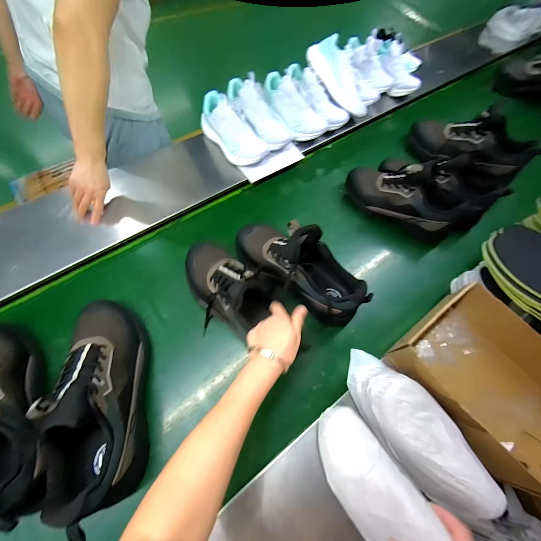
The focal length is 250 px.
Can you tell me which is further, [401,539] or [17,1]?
[17,1]

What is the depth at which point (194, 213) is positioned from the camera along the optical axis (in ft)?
2.128

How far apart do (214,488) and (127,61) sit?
84.9 centimetres

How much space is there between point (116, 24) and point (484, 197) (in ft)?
3.061

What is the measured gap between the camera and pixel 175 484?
0.842ft

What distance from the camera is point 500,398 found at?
47.9 centimetres

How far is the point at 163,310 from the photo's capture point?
0.553 m

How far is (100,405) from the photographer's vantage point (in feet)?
1.190

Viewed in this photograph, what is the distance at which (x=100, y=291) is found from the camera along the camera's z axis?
567mm

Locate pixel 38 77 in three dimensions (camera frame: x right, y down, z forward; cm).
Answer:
(-56.0, -46.6, 59.9)

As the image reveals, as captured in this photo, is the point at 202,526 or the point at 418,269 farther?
the point at 418,269

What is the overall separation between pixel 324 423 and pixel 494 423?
1.165ft

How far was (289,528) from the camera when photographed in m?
0.483

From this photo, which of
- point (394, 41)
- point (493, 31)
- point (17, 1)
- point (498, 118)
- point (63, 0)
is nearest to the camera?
point (63, 0)

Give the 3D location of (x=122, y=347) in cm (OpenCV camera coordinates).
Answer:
(-27.5, 14.2, 46.0)

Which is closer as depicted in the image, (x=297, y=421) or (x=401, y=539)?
(x=401, y=539)

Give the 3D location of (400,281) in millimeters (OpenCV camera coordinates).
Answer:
(366, 32, 699)

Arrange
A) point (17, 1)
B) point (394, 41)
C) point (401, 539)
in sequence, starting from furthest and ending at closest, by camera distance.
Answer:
point (394, 41) > point (17, 1) > point (401, 539)

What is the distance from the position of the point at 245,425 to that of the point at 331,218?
22.50 inches

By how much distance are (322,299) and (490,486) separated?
341 mm

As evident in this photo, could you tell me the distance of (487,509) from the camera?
0.324 meters

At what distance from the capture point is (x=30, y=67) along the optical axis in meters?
0.596

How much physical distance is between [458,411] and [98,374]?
576 mm
